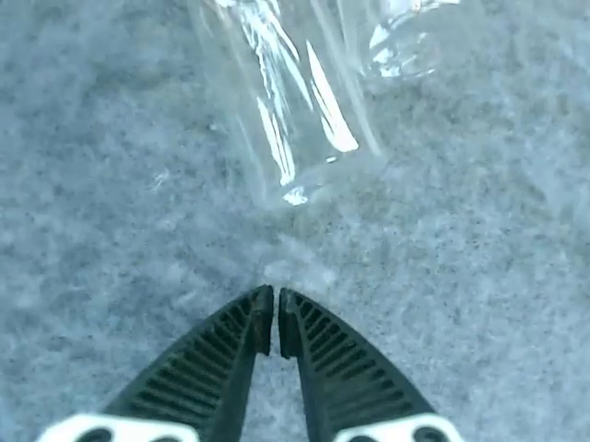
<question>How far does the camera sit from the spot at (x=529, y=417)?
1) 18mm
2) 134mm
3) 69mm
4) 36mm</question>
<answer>2) 134mm</answer>
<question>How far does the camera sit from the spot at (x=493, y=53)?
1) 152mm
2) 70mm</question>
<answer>1) 152mm</answer>
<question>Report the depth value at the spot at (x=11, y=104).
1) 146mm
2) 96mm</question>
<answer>1) 146mm</answer>
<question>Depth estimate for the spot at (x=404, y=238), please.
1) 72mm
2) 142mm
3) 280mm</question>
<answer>2) 142mm</answer>
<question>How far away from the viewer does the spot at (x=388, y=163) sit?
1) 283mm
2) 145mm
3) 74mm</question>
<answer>2) 145mm</answer>
